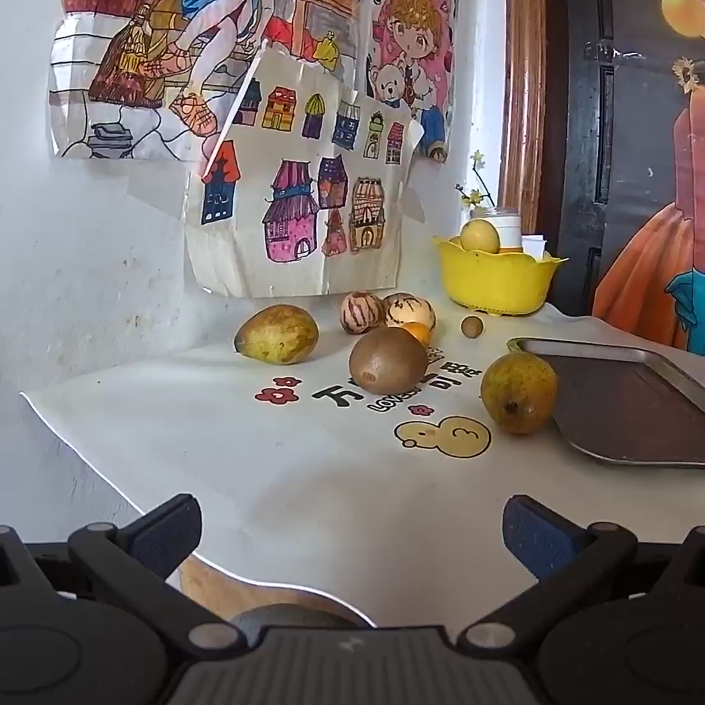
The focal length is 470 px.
Operator: Which half of a non-mirrored copy of this photo contains the pale yellow round fruit at pixel (480, 236), right or left?
Robot: Right
Operator: If you cut the photo in half but wanted to keep the part of the metal tray at pixel (628, 406), which half would you keep, left or right?
Robot: Right
